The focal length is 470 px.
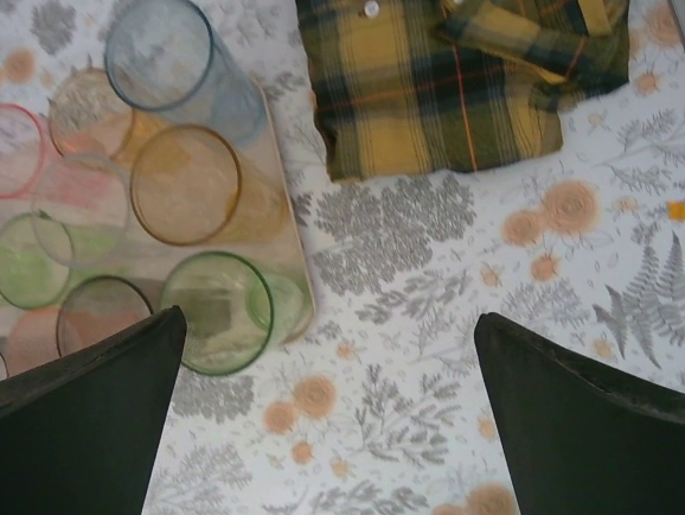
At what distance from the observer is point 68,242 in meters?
0.357

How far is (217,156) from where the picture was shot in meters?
0.311

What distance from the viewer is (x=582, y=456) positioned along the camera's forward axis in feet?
0.282

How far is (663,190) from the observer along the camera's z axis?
38.7 cm

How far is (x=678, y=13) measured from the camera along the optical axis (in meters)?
0.400

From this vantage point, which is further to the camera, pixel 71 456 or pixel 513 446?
pixel 513 446

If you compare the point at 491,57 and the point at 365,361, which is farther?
the point at 365,361

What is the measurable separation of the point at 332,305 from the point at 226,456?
18.2 centimetres

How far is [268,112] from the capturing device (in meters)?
0.445

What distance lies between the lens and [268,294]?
29.9 cm

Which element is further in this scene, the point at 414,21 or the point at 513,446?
the point at 414,21

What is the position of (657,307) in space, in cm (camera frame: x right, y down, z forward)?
(25.9, 4.2, 38.5)

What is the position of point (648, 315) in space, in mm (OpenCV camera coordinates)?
(253, 48, 386)

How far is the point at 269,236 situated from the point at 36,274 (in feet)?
0.663

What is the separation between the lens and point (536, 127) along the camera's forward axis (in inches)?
15.31

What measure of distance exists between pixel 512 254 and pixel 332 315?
0.556 ft

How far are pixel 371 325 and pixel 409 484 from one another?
5.74 inches

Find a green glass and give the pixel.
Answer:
[219, 312]
